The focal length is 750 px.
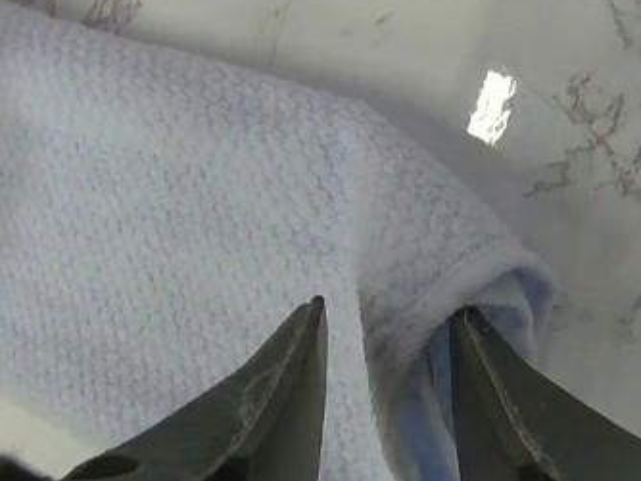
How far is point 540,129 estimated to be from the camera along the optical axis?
16.8 cm

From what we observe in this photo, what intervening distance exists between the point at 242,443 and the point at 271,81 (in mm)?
121

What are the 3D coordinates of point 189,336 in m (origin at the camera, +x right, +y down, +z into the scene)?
(-0.035, 0.026, 0.211)

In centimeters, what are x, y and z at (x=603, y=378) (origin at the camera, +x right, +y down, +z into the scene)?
(6.5, 3.2, 16.8)

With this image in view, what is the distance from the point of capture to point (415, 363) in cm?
16.0

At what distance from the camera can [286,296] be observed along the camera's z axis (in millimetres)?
191

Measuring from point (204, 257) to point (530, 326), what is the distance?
8.9 cm

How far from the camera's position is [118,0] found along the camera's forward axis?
0.23 metres

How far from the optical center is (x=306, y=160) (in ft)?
0.59

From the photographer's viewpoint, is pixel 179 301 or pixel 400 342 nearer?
pixel 400 342

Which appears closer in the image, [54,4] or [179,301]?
[179,301]

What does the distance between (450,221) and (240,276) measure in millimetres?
65

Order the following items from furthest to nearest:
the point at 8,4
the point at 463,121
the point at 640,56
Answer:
the point at 8,4 → the point at 463,121 → the point at 640,56

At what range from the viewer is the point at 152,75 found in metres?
0.20

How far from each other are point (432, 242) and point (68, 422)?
0.448 ft

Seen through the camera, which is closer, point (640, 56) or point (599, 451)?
point (599, 451)

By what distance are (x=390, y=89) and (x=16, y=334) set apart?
142mm

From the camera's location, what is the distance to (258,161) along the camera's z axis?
186mm

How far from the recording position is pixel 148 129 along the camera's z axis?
0.20 metres

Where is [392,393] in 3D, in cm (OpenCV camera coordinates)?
(1.6, 3.3, 16.2)

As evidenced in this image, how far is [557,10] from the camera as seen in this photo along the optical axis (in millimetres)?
162

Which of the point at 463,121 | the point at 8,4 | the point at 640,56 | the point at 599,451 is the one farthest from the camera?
the point at 8,4

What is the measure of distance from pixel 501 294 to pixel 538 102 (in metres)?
0.05
